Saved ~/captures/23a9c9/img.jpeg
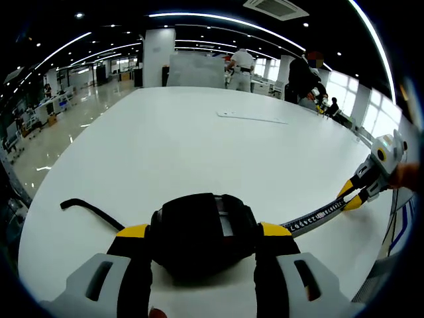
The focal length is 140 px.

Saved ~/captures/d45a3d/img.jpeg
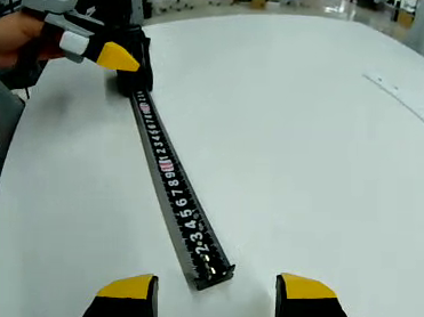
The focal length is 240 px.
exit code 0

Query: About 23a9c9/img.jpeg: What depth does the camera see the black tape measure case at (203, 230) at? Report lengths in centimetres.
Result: 7.0 cm.
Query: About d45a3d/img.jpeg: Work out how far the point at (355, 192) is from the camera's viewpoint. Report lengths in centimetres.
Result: 18.2 cm.
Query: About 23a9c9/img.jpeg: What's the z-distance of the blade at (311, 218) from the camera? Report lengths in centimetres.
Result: 15.7 cm.
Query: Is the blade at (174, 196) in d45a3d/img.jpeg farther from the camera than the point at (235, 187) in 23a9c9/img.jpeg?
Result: Nope.
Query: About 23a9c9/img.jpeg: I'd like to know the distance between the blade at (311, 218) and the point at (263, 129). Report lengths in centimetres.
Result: 31.7 cm.
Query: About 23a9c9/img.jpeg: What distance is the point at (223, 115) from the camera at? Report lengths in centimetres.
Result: 46.1 cm.
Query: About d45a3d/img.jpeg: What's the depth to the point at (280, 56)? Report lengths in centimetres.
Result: 38.0 cm.
